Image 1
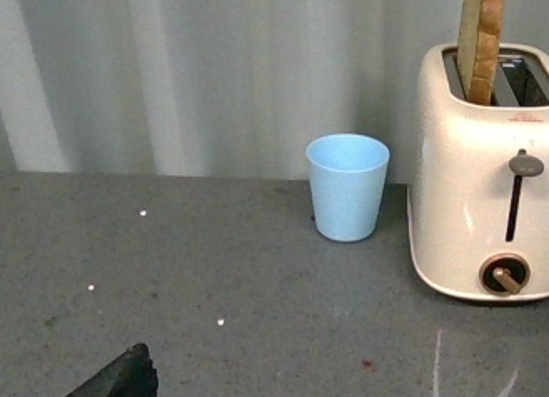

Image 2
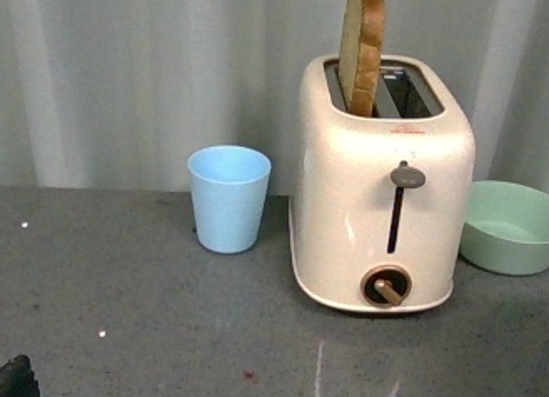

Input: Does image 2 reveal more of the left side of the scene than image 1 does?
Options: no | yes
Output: no
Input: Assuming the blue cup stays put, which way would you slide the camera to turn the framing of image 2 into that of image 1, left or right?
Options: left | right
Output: left
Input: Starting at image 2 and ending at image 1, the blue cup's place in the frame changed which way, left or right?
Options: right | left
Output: right
